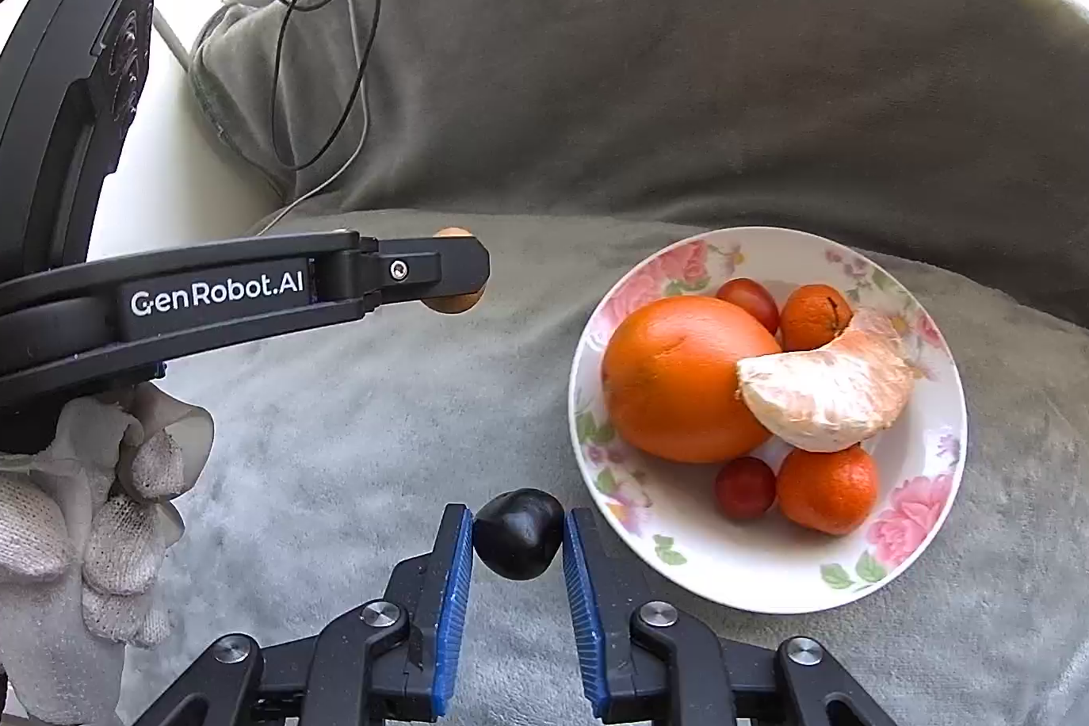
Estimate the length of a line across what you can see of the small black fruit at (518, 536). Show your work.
Physical size ≈ 2.3 cm
Edge pixels: (518, 489), (518, 581)
Size in pixels = 581 − 489 = 92 px
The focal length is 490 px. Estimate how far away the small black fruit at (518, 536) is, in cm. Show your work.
Depth = focal length × physical size / size in pixels = 490 × 2.3 / 92 = 12.2 cm
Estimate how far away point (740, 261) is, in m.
0.217
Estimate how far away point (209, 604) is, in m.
0.235
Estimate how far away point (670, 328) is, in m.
0.160
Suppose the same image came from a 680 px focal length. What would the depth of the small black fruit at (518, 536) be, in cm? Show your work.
Depth = focal length × physical size / size in pixels = 680 × 2.3 / 92 = 17.0 cm
